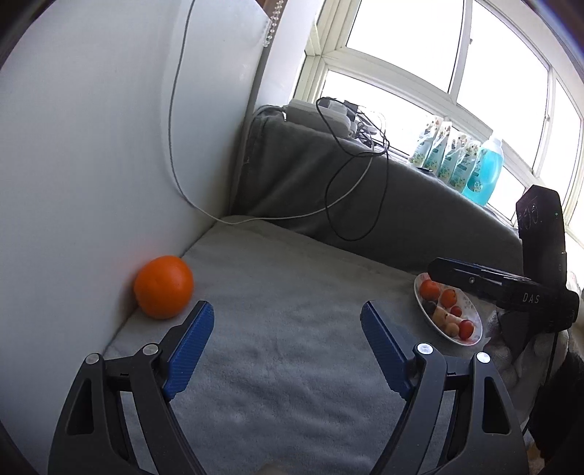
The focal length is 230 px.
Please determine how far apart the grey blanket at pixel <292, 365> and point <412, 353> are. Just about 17.1 cm.
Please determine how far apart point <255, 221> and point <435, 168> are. Just about 69.4 cm.
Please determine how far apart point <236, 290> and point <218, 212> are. Just about 18.0 cm.
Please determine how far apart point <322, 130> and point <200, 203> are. Just about 24.9 cm.
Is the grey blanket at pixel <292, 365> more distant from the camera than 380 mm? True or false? False
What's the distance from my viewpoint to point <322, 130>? 36.9 cm.
